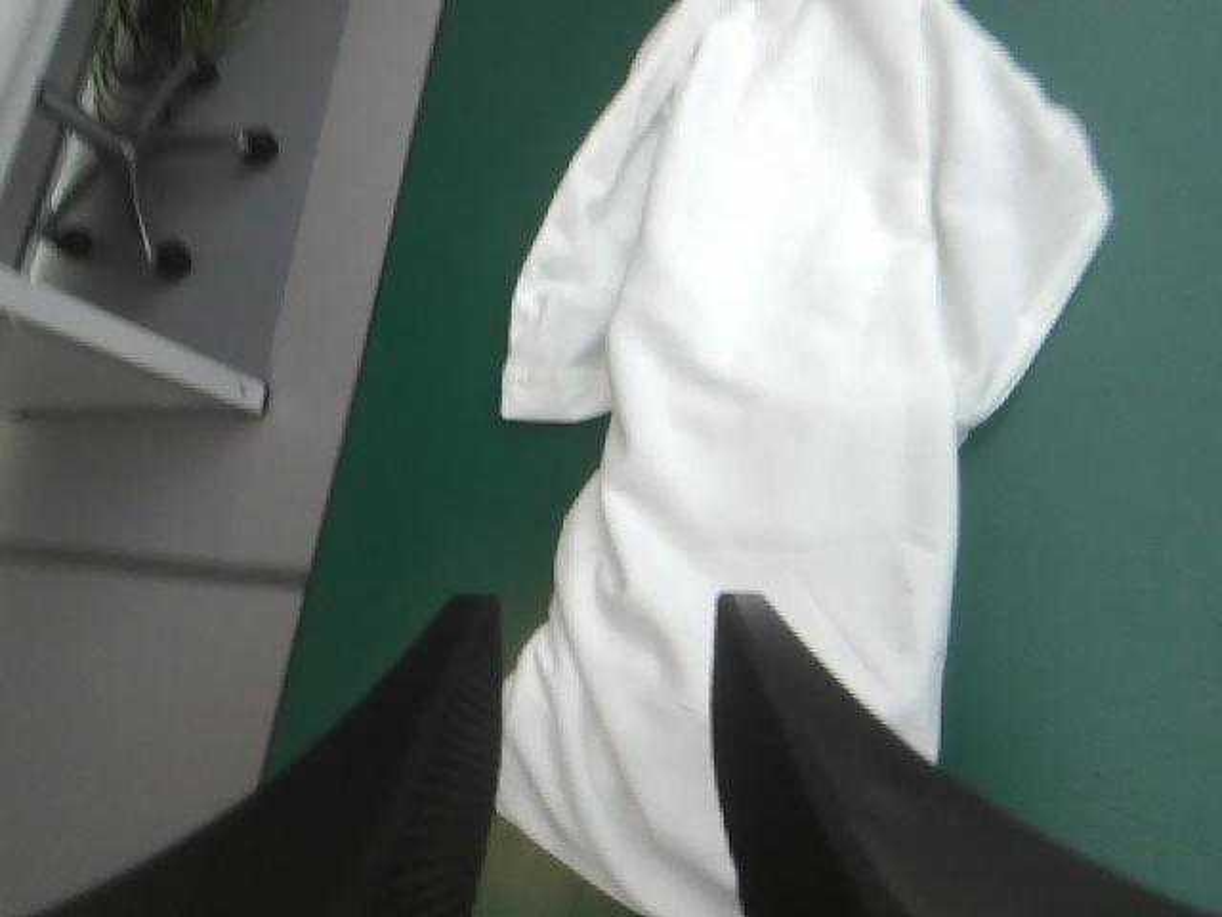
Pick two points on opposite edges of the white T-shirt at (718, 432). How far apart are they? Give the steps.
True span ≈ 21.1 cm
Opposite edges: (507, 364), (957, 509)
Span in the image = sqrt((957 - 507)^2 + (509 - 364)^2) = 473 px
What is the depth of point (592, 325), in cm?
44.2
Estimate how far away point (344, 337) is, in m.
1.378
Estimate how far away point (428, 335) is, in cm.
48.6
